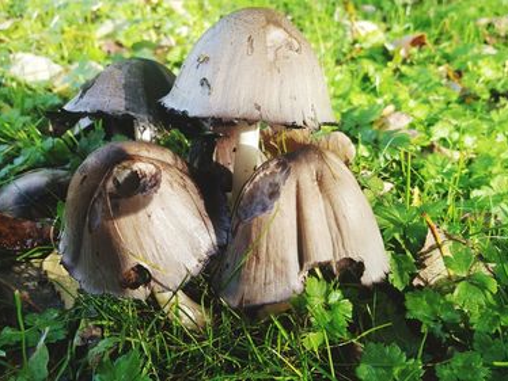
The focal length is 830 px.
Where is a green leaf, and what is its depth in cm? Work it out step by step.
Pixel: (328, 308)
Edge pixels: (309, 277), (344, 338)
Size in pixels = sqrt((344 - 309)**2 + (338 - 277)**2) = 70 px
Actual size ~ 2.5 cm
Depth = focal length * actual size / size in pixels = 830 * 2.5 / 70 = 29.6 cm
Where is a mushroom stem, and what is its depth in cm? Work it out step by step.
Pixel: (245, 156)
Edge pixels: (235, 199), (250, 125)
Size in pixels = sqrt((250 - 235)**2 + (199 - 125)**2) = 76 px
Actual size ~ 3.1 cm
Depth = focal length * actual size / size in pixels = 830 * 3.1 / 76 = 33.9 cm
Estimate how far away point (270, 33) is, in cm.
29.9
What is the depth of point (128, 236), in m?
0.28
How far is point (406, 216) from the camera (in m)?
0.33
